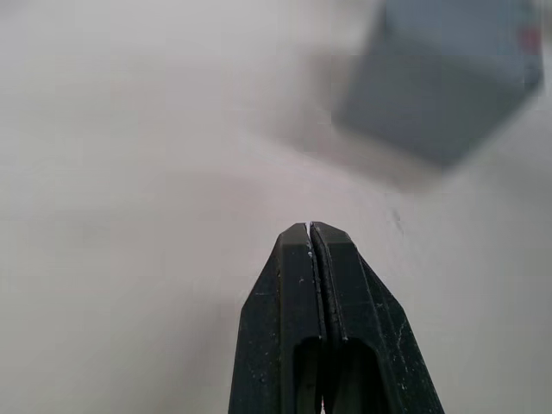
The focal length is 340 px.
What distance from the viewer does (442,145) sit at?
0.545 ft

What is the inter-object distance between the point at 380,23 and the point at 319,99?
0.180 ft

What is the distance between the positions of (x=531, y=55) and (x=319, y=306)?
0.152 meters

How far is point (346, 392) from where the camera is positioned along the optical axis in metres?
0.061

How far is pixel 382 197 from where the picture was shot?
0.161 metres

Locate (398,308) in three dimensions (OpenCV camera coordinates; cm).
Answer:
(2.3, 2.0, 6.4)

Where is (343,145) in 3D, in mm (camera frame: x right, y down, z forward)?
(34, -30, 173)

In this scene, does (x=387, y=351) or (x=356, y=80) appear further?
(x=356, y=80)

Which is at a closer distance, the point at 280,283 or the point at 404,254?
the point at 280,283

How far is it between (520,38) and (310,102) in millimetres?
98

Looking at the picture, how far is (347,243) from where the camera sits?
0.247 feet

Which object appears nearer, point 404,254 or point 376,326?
point 376,326

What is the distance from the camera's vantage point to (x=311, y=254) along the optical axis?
74 millimetres

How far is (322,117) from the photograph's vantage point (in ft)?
0.588

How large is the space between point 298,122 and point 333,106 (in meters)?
0.024

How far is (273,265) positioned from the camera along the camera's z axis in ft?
0.245

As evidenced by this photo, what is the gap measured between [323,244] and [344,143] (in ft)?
0.354

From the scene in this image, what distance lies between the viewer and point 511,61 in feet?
0.453

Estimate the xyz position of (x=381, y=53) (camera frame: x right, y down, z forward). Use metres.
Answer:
(0.044, -0.062, 0.139)

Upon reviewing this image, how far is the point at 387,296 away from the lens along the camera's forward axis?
0.215ft
